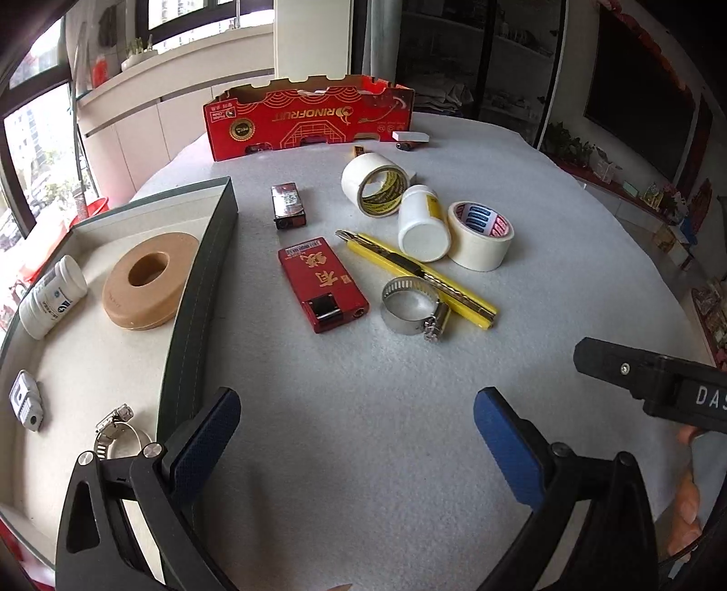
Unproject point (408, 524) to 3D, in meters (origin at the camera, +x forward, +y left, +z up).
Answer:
(0.091, -0.022, -0.090)

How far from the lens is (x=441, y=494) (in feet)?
0.32

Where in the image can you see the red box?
(323, 284)

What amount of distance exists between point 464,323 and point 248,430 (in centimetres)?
13.1

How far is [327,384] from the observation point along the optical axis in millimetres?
131

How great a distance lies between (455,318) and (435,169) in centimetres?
22.8

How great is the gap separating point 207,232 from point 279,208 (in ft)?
0.25

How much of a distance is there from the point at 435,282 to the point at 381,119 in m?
0.30

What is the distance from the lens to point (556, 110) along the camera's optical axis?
105.1cm

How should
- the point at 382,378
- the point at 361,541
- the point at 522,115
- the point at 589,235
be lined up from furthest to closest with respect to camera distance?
the point at 522,115
the point at 589,235
the point at 382,378
the point at 361,541

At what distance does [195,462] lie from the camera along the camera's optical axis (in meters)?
0.07

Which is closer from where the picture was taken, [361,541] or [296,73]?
[361,541]

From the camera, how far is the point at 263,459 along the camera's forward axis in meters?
0.11

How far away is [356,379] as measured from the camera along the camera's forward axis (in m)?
0.13

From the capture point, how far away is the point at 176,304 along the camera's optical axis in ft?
0.44

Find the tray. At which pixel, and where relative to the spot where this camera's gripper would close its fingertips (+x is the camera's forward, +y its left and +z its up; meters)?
(214, 255), offset (0.027, 0.090, 0.070)

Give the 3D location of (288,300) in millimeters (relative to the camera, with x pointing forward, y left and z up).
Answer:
(163, 41, 6)

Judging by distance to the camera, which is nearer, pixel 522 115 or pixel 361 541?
pixel 361 541

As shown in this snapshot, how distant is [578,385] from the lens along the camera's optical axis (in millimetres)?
131
